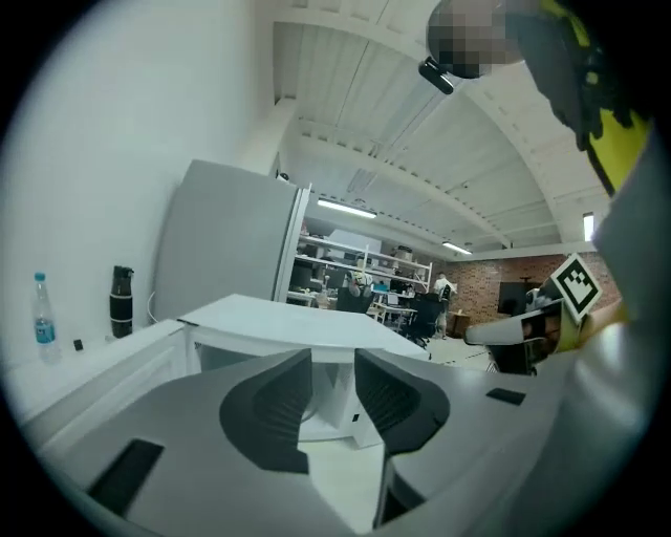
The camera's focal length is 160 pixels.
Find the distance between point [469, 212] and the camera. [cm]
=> Around 239 cm.
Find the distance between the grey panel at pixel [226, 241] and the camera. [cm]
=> Around 53 cm.
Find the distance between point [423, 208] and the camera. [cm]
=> Around 292 cm.
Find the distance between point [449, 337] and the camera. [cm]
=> Around 371 cm.
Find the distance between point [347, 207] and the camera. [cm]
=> Around 278 cm.
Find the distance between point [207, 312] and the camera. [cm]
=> Around 24 cm.
